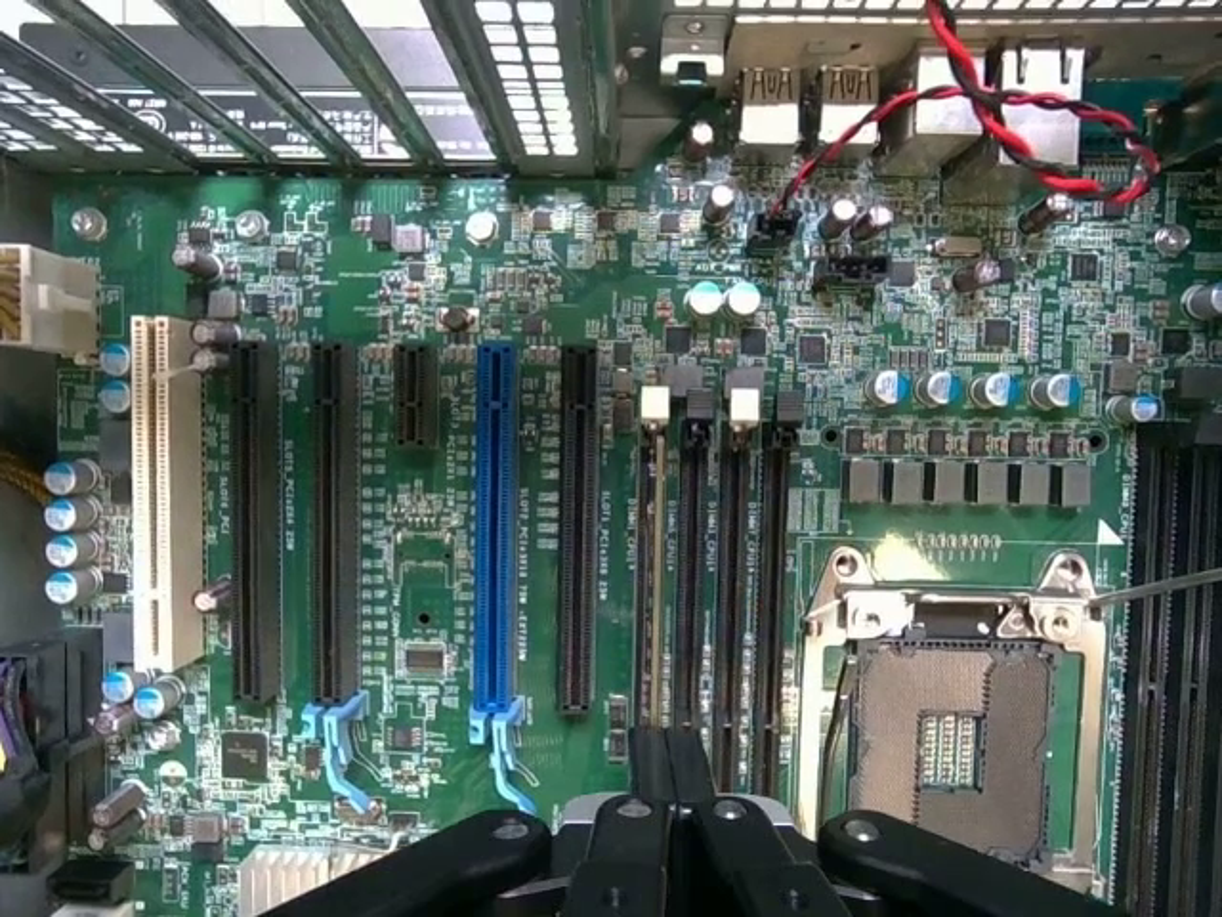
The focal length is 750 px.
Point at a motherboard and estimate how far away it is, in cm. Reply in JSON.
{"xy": [493, 476], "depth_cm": 18.6}
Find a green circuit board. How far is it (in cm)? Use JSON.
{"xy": [592, 262], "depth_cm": 18.9}
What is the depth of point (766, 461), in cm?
18.7
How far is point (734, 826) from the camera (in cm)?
9.7
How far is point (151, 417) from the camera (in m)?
0.180
